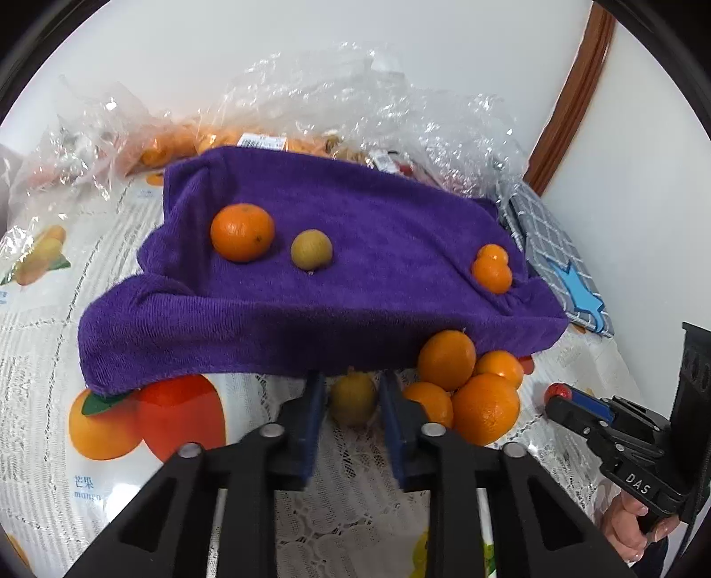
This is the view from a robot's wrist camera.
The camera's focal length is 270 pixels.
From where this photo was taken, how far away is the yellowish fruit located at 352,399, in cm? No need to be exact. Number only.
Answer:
11
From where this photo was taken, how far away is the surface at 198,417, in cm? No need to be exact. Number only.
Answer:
10
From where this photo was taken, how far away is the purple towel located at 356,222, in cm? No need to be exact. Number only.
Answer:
24
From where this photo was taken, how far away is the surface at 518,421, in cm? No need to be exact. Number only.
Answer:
16
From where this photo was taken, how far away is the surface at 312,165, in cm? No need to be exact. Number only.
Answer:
25
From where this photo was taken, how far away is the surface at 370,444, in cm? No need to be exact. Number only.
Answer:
12
